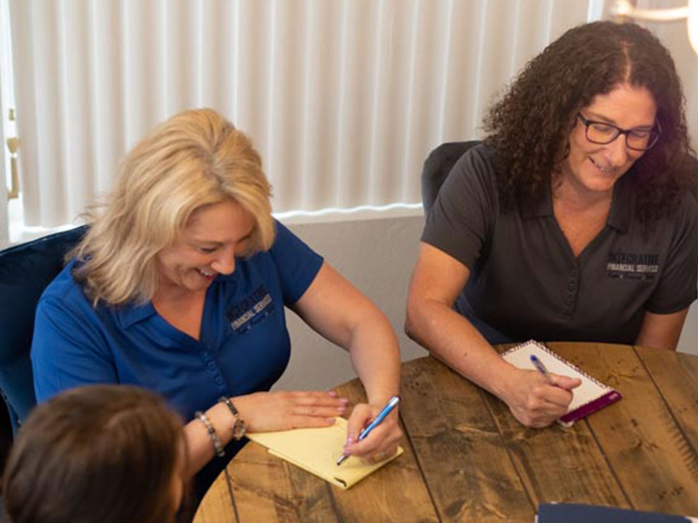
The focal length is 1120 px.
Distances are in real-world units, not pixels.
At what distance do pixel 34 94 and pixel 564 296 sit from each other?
1410mm

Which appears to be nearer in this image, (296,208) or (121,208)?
(121,208)

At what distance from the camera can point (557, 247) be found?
8.30 ft

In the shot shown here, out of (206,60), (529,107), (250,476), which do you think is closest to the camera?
(250,476)

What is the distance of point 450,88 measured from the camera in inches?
127

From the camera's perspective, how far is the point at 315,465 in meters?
1.91

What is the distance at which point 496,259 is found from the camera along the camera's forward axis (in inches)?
101

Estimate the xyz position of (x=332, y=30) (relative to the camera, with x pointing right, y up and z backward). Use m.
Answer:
(-0.04, 0.63, -3.05)

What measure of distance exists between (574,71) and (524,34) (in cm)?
89

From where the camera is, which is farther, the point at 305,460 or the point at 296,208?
the point at 296,208

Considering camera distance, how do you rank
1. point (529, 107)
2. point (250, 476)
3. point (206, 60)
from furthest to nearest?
point (206, 60), point (529, 107), point (250, 476)

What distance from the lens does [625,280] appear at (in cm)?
256

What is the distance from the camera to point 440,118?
10.7ft

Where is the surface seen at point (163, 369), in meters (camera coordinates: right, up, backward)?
(-0.35, -0.20, -2.10)

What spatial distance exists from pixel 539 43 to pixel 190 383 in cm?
168

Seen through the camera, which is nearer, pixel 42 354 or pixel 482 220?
pixel 42 354

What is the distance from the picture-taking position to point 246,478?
6.13 ft

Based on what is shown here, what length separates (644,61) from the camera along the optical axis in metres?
2.37

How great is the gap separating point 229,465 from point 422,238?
0.84 meters

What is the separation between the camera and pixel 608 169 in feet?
7.88

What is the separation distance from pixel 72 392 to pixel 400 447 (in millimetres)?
800

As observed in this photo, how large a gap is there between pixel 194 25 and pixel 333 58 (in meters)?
0.40

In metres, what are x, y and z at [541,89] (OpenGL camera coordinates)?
(0.42, 0.38, -2.46)
